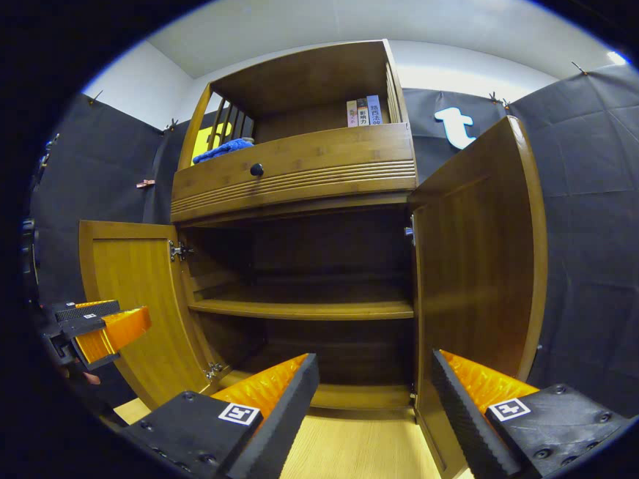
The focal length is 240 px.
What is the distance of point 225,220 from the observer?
48.1 cm

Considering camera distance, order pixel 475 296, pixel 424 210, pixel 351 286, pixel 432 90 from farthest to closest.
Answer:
pixel 432 90
pixel 351 286
pixel 424 210
pixel 475 296

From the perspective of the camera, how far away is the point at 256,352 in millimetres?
773

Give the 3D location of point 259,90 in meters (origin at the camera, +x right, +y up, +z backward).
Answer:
(-0.255, 0.611, -0.684)

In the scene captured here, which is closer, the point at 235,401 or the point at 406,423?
the point at 235,401

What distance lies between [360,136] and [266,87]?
0.562 meters

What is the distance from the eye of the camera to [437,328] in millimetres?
268

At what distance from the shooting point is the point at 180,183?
0.507 metres

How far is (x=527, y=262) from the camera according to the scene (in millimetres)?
88

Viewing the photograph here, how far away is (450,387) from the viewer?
83 mm

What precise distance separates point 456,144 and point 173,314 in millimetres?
1249

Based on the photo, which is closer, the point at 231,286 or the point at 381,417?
the point at 381,417

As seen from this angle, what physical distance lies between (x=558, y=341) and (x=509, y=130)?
1.069 metres

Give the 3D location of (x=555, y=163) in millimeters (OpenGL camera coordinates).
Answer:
(945, 395, -558)

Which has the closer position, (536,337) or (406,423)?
(536,337)

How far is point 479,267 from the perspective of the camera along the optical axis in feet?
0.492

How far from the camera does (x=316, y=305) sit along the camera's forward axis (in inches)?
19.17

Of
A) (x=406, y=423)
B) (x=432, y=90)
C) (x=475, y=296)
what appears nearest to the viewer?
(x=475, y=296)

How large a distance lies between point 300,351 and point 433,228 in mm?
737

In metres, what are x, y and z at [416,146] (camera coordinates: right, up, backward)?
(0.410, 0.479, -0.912)

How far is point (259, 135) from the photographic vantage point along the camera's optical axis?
2.949 ft

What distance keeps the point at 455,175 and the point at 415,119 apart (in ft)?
3.262

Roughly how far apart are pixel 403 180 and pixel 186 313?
604 mm
